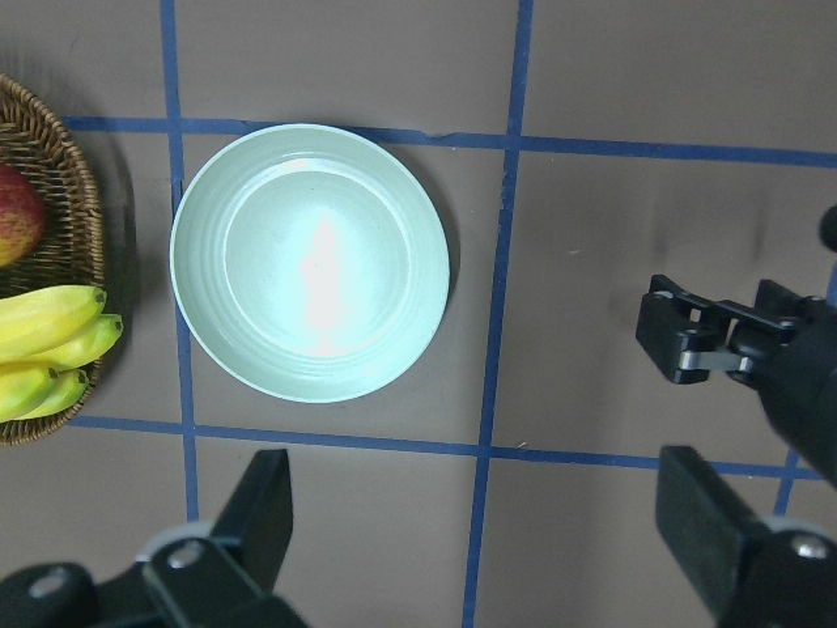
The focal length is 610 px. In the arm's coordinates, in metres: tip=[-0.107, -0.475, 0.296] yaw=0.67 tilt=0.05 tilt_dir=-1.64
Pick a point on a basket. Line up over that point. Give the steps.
Basket: at (35, 144)
Spot straight below the gripper: (467, 267)
Gap right in the image ~ -0.303 m
Gap up in the image ~ 0.093 m
Image right, in the arm's axes = (cos(yaw), sin(yaw)) = (cos(0.67), sin(0.67)) = (0.784, 0.621)
Image up, in the arm's axes = (-sin(yaw), cos(yaw)) = (-0.621, 0.784)
Move = gap right * image right + gap up * image up = -0.303 * (0.784, 0.621) + 0.093 * (-0.621, 0.784) = (-0.295, -0.115) m
Target = tip + move = (-0.107, -0.475) + (-0.295, -0.115) = (-0.402, -0.590) m
Distance to move = sqrt((-0.295)**2 + (-0.115)**2) = 0.317 m
Lined up already (within 0.02 m)? 0.317 >= 0.02, so no
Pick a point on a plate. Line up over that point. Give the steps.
Plate: at (309, 258)
Spot straight below the gripper: (467, 267)
Gap right in the image ~ -0.114 m
Gap up in the image ~ 0.009 m
Image right, in the arm's axes = (cos(yaw), sin(yaw)) = (cos(0.67), sin(0.67)) = (0.784, 0.621)
Image up, in the arm's axes = (-sin(yaw), cos(yaw)) = (-0.621, 0.784)
Move = gap right * image right + gap up * image up = -0.114 * (0.784, 0.621) + 0.009 * (-0.621, 0.784) = (-0.095, -0.064) m
Target = tip + move = (-0.107, -0.475) + (-0.095, -0.064) = (-0.202, -0.539) m
Distance to move = sqrt((-0.095)**2 + (-0.064)**2) = 0.115 m
Lined up already (within 0.02 m)? 0.115 >= 0.02, so no
